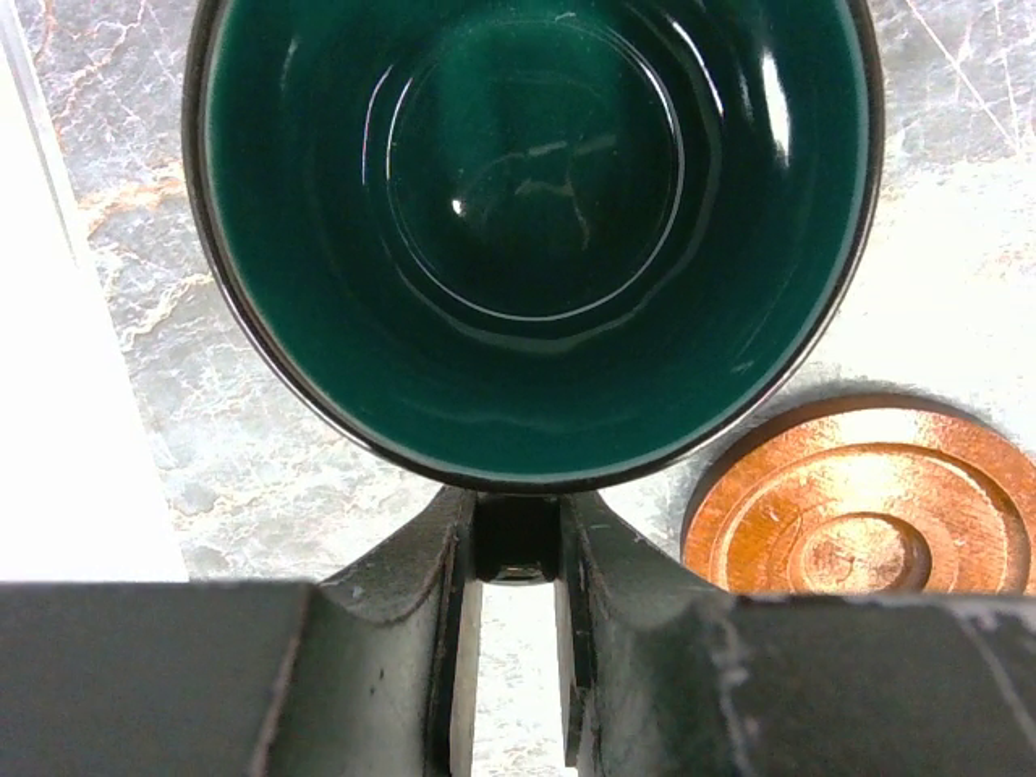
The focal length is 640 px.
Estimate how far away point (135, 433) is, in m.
0.234
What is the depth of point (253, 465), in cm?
23.0
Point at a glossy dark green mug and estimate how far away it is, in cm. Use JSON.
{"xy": [534, 238], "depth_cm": 15.9}
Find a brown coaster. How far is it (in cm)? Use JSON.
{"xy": [861, 501], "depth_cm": 18.6}
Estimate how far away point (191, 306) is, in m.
0.210
